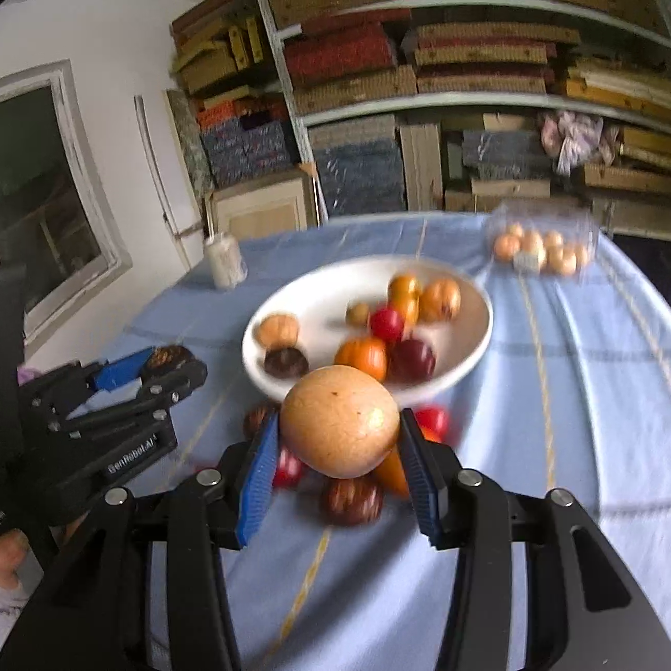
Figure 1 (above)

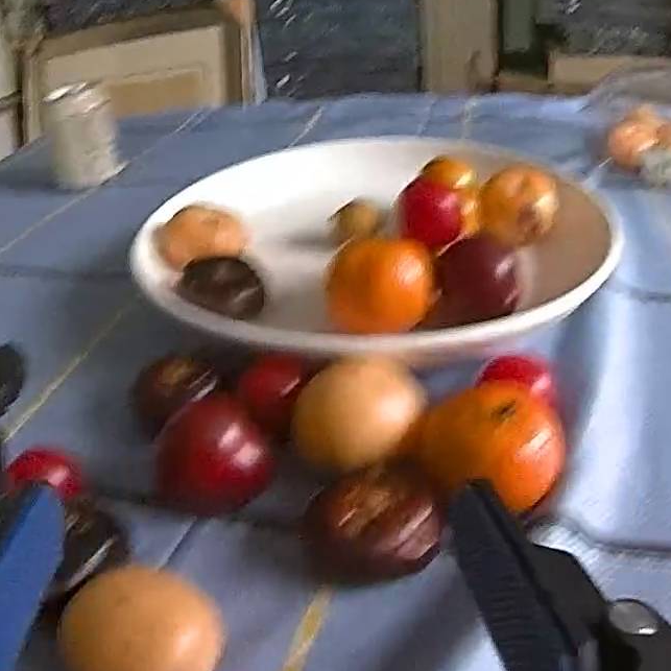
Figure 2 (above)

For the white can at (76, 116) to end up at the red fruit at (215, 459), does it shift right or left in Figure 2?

right

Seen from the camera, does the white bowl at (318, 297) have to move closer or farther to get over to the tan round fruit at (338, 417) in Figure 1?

closer

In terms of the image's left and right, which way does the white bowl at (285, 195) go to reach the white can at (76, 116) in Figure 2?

left

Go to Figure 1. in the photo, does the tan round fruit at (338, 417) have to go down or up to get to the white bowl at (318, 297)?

up

